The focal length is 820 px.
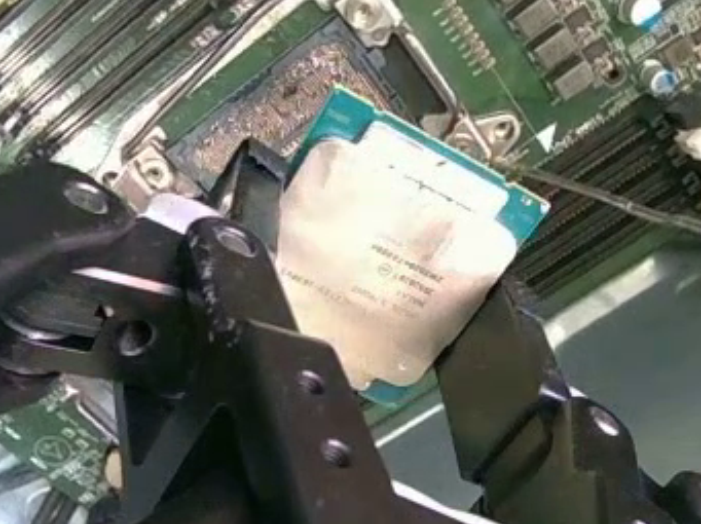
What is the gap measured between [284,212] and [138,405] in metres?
0.047

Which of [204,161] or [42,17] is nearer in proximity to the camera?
[42,17]

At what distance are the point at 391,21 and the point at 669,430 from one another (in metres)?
0.126

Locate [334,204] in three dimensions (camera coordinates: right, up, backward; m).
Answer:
(-0.003, 0.010, -0.142)

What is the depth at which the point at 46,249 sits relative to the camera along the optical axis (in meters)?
0.094

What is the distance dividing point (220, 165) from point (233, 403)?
0.145 metres

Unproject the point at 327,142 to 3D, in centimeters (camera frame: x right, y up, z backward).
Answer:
(-0.4, 2.0, -13.6)

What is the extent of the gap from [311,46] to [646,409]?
0.130 m

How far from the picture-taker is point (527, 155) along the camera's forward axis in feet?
0.769

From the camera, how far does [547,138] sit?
23.3 cm

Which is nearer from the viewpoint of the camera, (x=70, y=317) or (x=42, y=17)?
(x=70, y=317)

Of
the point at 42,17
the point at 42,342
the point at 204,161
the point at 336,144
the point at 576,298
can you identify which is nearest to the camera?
the point at 42,342

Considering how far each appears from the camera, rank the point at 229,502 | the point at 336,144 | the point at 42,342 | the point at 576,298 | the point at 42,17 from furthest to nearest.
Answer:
1. the point at 576,298
2. the point at 42,17
3. the point at 336,144
4. the point at 42,342
5. the point at 229,502

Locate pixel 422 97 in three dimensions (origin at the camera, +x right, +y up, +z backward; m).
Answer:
(0.019, 0.044, -0.223)

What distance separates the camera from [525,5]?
21.1 cm

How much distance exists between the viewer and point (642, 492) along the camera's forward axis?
0.114m

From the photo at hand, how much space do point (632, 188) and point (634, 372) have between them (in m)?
0.053

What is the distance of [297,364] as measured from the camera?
9.0cm

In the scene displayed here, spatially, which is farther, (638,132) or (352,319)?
(638,132)

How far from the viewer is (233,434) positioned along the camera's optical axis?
0.088m

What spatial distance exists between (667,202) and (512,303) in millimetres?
116

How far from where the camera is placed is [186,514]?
74 millimetres

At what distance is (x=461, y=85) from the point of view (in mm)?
223
